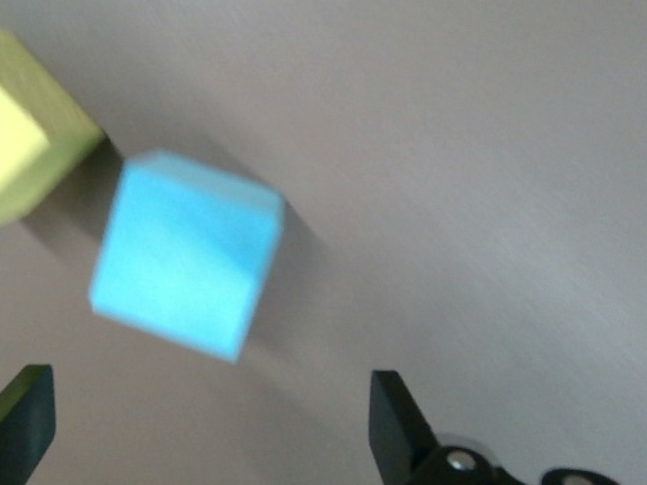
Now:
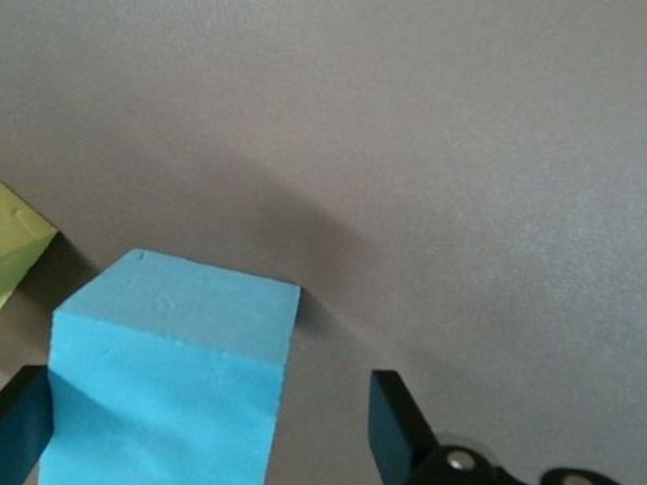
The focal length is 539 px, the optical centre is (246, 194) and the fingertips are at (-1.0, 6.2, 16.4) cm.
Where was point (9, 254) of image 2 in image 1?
[79, 137]
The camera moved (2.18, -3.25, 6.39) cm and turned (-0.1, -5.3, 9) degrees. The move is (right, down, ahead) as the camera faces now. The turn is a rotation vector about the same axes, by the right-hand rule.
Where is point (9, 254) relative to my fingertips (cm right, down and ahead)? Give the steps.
Same point in image 1: (79, 137)
Lens distortion: small
Corrected for the turn = (79, 137) rotated by (0.1, 5.3, -9) degrees = (125, 160)
Disparity in x = 125 - 9 = 116 px
Pixels from centre = 125 - 246 = -121 px
Depth = (focal length * move right - pixels from centre * move ahead) / disparity = (539 * 2.18 - (-121) * 6.39) / 116 = (1175.02 - (-773.19)) / 116 = 1948.21 / 116 = 16.8 cm
Right of the camera = (x - centre x) * depth / focal length = (9 - 246) * 16.8 / 539 = -7.4 cm
Down from the camera = (y - centre y) * depth / focal length = (254 - 194) * 16.8 / 539 = 1.9 cm
Offset = (right, down, depth) - fingertips = (-7.4, 1.9, 16.8) - (-1.0, 6.2, 16.4) = (-6.4, -4.3, 0.4) cm
Would closing now pinch that exact spot? no
